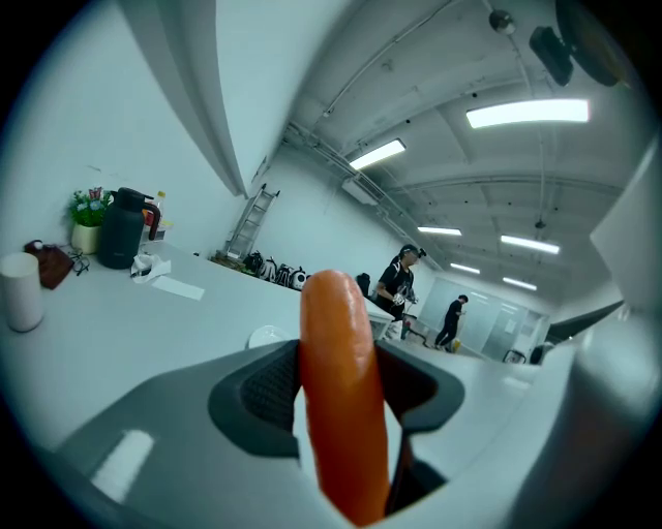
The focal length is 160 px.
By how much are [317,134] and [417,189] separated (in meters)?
2.454

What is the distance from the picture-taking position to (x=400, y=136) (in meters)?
2.008

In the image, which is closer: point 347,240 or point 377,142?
point 377,142

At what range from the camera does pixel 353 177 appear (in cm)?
321.5

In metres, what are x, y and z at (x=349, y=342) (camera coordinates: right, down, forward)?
(0.008, 0.041, 0.077)

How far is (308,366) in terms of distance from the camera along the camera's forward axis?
75mm

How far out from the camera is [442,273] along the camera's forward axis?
221.45 inches

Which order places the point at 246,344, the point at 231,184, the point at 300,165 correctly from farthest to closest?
the point at 300,165 > the point at 231,184 > the point at 246,344

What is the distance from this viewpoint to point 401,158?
2.490 metres

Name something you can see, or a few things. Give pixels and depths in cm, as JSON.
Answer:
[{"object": "orange sausage", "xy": [339, 351], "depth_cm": 7.3}]

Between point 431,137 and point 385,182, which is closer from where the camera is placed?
point 431,137

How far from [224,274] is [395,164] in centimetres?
343.8

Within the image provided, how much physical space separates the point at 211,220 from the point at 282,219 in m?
1.796

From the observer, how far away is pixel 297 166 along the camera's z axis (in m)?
3.140

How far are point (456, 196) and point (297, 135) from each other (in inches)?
142.66

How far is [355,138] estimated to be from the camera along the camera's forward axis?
2.357m

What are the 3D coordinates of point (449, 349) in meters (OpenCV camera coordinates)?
(3.099, 2.297, 3.319)

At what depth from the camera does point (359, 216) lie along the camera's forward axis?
408.1 centimetres
